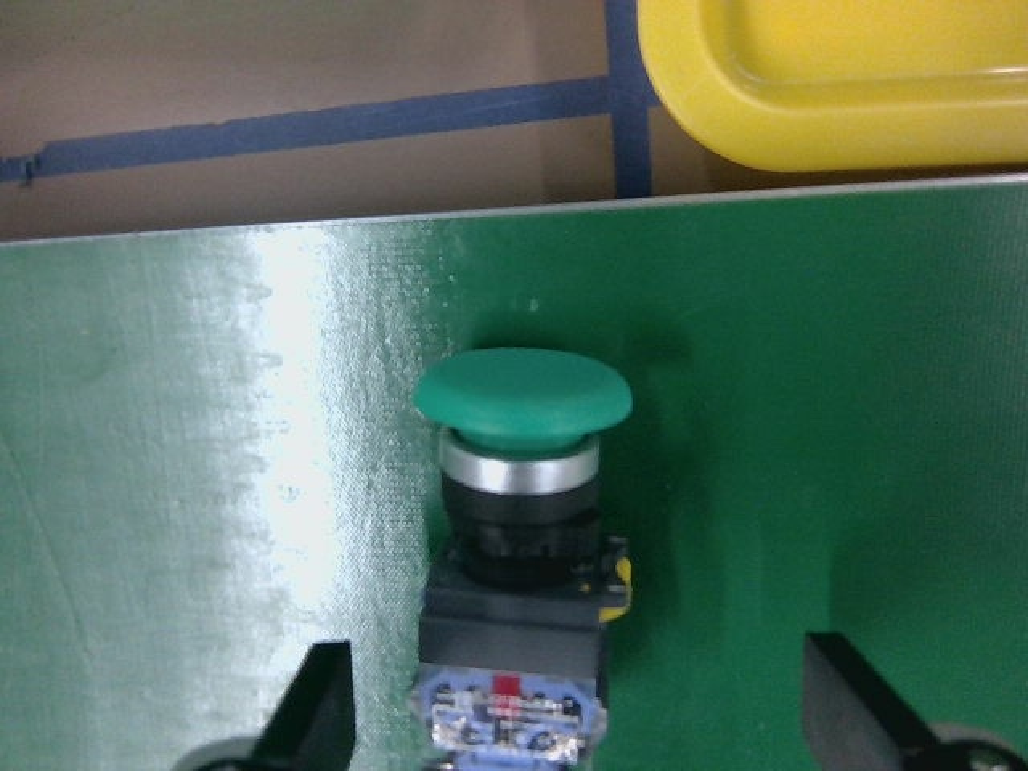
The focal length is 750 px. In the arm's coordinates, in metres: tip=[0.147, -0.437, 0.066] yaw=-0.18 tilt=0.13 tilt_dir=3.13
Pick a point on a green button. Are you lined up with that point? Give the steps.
Green button: pixel (511, 400)
Where the gripper would land: (572, 654)
Error right in the image ≈ -0.009 m
Error up in the image ≈ 0.059 m
Image right, in the arm's axes = (cos(yaw), sin(yaw)) = (cos(-0.18), sin(-0.18)) = (0.984, -0.179)
Image up, in the arm's axes = (-sin(yaw), cos(yaw)) = (0.179, 0.984)
Move = error right · image right + error up · image up = -0.009 · (0.984, -0.179) + 0.059 · (0.179, 0.984) = (0.002, 0.060) m
Goal = tip + move = (0.147, -0.437) + (0.002, 0.060) = (0.149, -0.377) m
Length of the move = √(0.002² + 0.060²) = 0.060 m
Lined up (within 0.02 m)? 0.060 ≥ 0.02, so no
